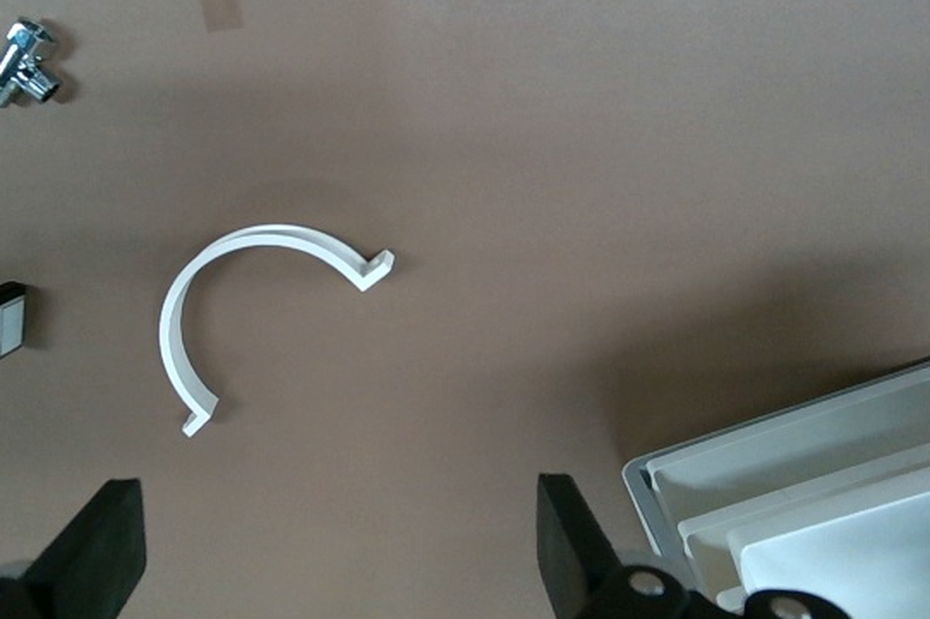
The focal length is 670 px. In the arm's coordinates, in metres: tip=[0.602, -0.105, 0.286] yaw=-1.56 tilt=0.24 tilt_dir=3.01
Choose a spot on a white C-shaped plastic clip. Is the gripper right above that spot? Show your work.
White C-shaped plastic clip: pixel (364, 273)
Spot straight below the gripper: (384, 190)
Offset right in the image ≈ -0.014 m
Offset up in the image ≈ -0.052 m
Image right, in the arm's axes = (cos(yaw), sin(yaw)) = (cos(-1.56), sin(-1.56)) = (0.011, -1.000)
Image up, in the arm's axes = (-sin(yaw), cos(yaw)) = (1.000, 0.011)
Move = offset right * image right + offset up * image up = -0.014 * (0.011, -1.000) + (-0.052) * (1.000, 0.011) = (-0.052, 0.013) m
Target = tip + move = (0.602, -0.105) + (-0.052, 0.013) = (0.550, -0.092) m
Distance to move = sqrt((-0.052)^2 + 0.013^2) = 0.054 m
Lined up (within 0.02 m)? 0.054 >= 0.02, so no
